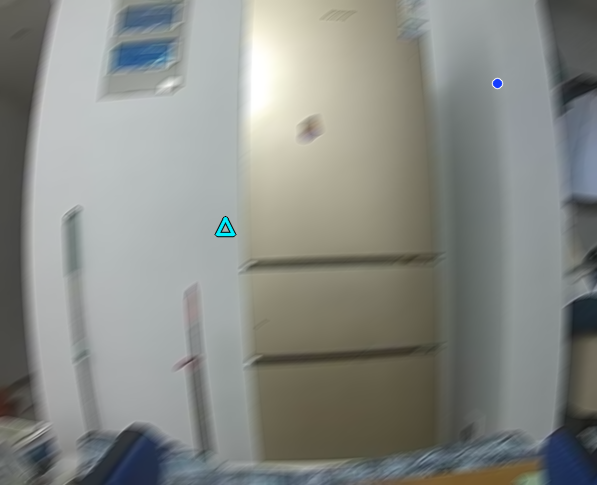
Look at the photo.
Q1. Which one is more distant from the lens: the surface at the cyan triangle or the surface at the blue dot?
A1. The surface at the cyan triangle.

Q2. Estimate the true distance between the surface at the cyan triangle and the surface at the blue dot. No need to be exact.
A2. 1.1m.

